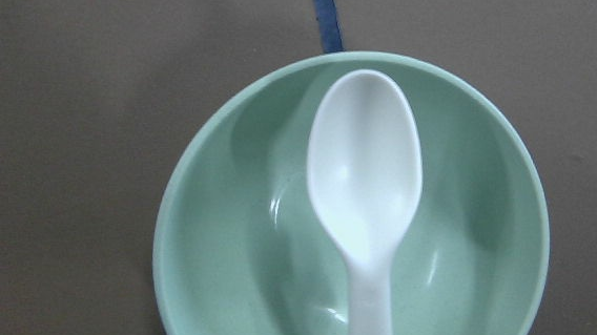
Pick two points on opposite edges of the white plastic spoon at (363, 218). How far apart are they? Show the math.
Real size ≈ 2.9 cm
Edge pixels: (317, 218), (413, 218)
Apparent size = 413 − 317 = 96 px
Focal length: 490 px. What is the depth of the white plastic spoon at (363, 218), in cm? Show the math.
Depth = focal length × real size ÷ apparent size = 490 × 2.9 ÷ 96 = 14.8 cm
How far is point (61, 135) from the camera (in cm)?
20.0
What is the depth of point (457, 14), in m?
0.226
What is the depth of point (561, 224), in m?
0.236
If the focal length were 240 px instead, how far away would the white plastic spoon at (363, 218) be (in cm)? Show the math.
Depth = focal length × real size ÷ apparent size = 240 × 2.9 ÷ 96 = 7.2 cm
